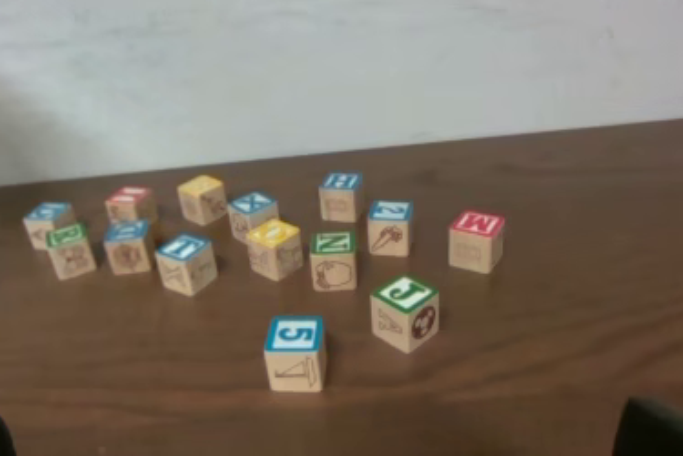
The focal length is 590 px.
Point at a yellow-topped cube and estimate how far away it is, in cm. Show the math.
Location: (201, 194)
Opposite edges: (181, 206), (225, 194)
Apparent size = √((225 − 181)² + (206 − 194)²) = 46 px
True size ≈ 3.9 cm
Distance = focal length × true size / apparent size = 590 × 3.9 / 46 = 50.0 cm
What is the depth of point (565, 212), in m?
0.47
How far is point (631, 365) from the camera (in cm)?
32.2
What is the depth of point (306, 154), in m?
0.62
